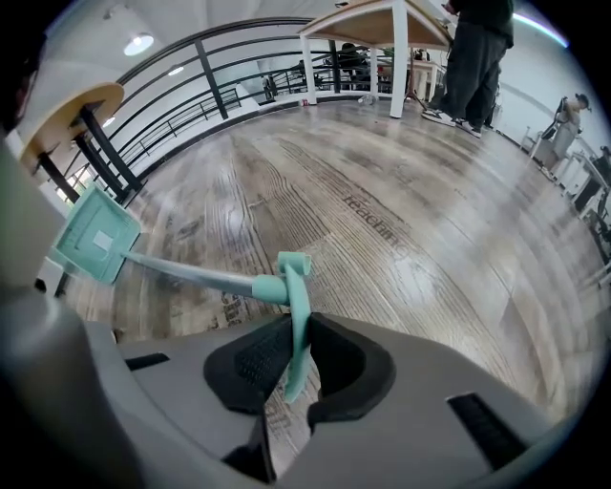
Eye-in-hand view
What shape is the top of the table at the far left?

Rounded, like a disc.

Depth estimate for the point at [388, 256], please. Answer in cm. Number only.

17.7

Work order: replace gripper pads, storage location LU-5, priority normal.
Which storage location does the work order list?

The work order lists storage location LU-5.

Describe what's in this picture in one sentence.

A fisheye view from a gripper holding a mint-green long-handled dustpan above a wood-look floor, with tables, a black railing and a few people in the background.

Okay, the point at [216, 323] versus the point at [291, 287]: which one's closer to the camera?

point at [291, 287]

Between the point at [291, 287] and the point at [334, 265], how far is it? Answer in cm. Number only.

9.1

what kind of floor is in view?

It's a grey-brown wood-look plank floor with some printed lettering on it.

